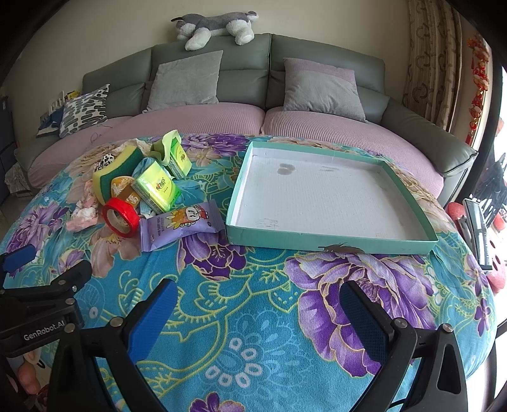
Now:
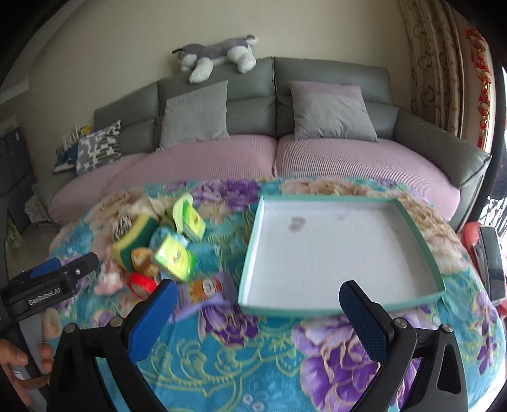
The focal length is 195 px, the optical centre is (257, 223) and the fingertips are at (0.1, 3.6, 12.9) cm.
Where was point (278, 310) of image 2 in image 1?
[269, 236]
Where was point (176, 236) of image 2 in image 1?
[162, 166]
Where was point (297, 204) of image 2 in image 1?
[286, 153]
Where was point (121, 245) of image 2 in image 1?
[103, 172]
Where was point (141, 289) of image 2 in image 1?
[117, 218]
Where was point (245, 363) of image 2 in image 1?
[232, 297]
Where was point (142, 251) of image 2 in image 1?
[123, 178]
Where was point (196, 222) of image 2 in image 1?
[183, 159]
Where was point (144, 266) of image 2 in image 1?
[123, 196]
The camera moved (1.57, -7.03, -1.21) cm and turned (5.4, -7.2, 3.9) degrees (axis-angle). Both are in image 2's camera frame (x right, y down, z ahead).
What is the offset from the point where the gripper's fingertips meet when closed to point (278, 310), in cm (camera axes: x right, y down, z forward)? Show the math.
In image 1: (269, 236)
Lens distortion: too large to triangulate
Depth ≈ 20.5 cm
Right of the camera ≈ 2.4 cm
Down from the camera ≈ 9.8 cm
From the fingertips = (right, down, depth) − fingertips = (2.4, 9.8, 20.5) − (0.1, 3.6, 12.9) = (2.3, 6.2, 7.6) cm
Is that point where the fingertips would close? no
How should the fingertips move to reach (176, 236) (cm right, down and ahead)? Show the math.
In image 1: (162, 166)
Lens distortion: too large to triangulate
Depth ≈ 30.4 cm
Right of the camera ≈ -13.3 cm
Down from the camera ≈ 2.1 cm
From the fingertips = (right, down, depth) − fingertips = (-13.3, 2.1, 30.4) − (0.1, 3.6, 12.9) = (-13.4, -1.5, 17.5) cm
Is that point where the fingertips would close? no
